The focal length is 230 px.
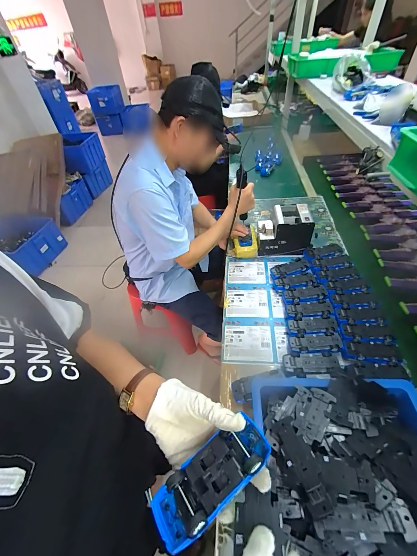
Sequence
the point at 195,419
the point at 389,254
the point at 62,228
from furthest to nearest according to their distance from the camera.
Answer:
the point at 62,228
the point at 389,254
the point at 195,419

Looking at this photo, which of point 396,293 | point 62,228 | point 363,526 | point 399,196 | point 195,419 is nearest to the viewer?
point 195,419

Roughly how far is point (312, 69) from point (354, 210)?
35.63 inches

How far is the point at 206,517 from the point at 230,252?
0.804m

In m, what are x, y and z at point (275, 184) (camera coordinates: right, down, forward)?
(0.370, -0.518, 1.299)

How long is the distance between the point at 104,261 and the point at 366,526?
2741 millimetres

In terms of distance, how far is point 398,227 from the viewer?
3.031ft

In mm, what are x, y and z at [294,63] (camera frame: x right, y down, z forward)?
(498, -1243, 1359)

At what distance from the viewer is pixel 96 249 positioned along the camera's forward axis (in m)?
2.584

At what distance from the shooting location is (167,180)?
2.617 feet

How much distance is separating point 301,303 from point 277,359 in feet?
0.583

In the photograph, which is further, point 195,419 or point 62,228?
point 62,228

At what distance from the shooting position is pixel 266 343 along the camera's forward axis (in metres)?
0.669

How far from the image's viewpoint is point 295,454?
38.5 cm

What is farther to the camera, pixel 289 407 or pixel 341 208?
pixel 341 208

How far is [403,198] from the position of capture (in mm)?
1029

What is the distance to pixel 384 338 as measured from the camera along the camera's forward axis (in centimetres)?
59.7

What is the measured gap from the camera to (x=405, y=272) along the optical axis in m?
0.759

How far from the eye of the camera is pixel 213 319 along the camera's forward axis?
0.968m

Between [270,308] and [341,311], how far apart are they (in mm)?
200

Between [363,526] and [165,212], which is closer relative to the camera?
[363,526]

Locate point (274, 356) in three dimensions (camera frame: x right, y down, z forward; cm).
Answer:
(17.8, 21.3, 63.9)

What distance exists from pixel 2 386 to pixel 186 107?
2.503 feet
